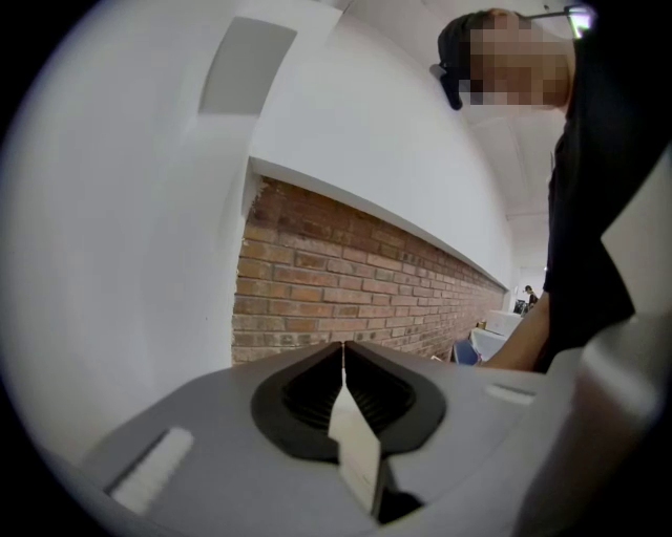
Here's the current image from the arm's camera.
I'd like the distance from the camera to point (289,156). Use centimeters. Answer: About 34.5 centimeters.
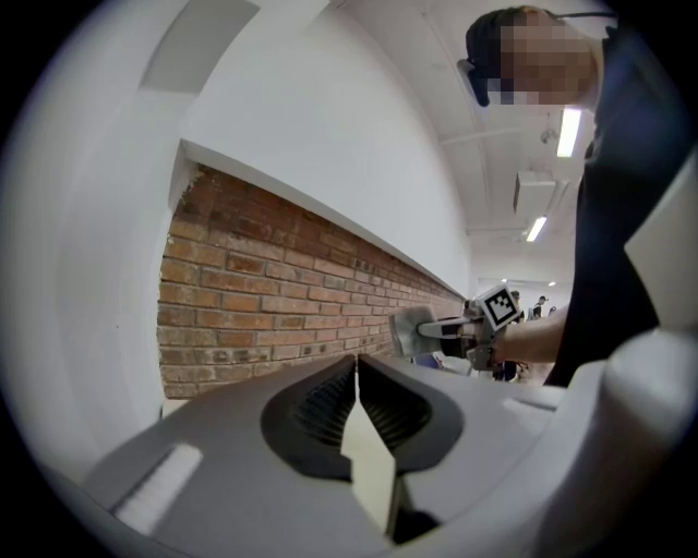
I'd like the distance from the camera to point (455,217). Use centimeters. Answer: About 200.2 centimeters.
